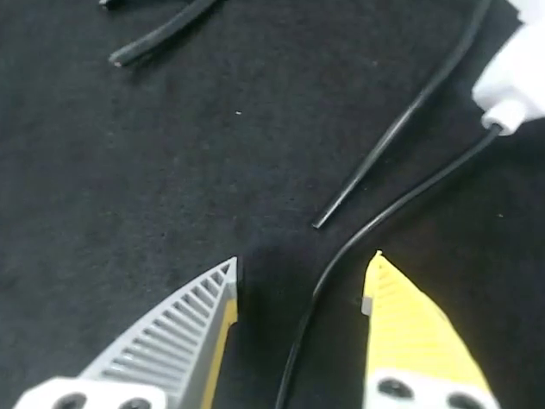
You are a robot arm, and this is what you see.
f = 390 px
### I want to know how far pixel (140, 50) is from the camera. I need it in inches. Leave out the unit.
5.3

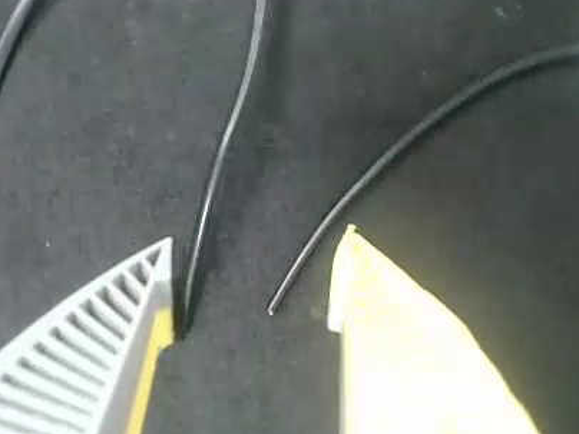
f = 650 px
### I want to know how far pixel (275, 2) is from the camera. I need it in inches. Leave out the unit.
7.9

